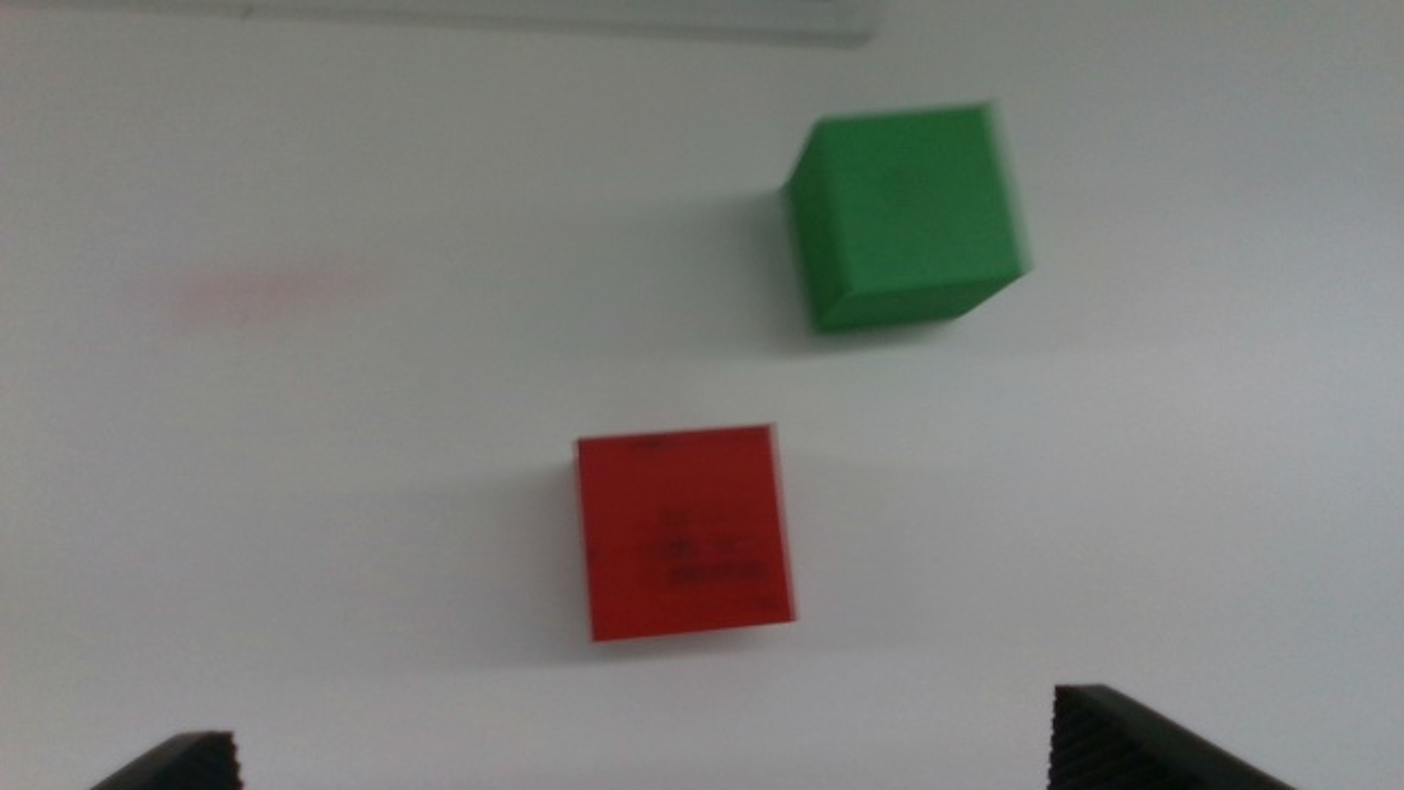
**Question:** I'd like to know the width of the red cube @ column 683, row 534. (in m)
**Answer:** 0.048

**Question:** Distance, the green cube @ column 907, row 216 to the red cube @ column 683, row 534 (m)?
**Answer:** 0.103

